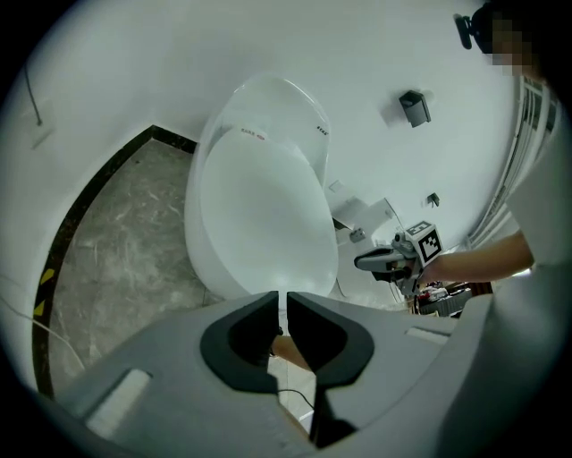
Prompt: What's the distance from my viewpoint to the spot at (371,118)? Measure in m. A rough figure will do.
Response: It's about 0.56 m away.

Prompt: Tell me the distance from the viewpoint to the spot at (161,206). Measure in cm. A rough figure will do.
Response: 48 cm.

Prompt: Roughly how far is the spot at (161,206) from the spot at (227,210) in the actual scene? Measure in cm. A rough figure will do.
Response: Around 55 cm, point to point.

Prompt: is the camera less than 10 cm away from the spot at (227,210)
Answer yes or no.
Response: no

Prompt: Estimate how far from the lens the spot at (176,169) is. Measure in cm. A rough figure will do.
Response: It's roughly 59 cm from the lens.

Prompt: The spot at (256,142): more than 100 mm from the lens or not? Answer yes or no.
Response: yes

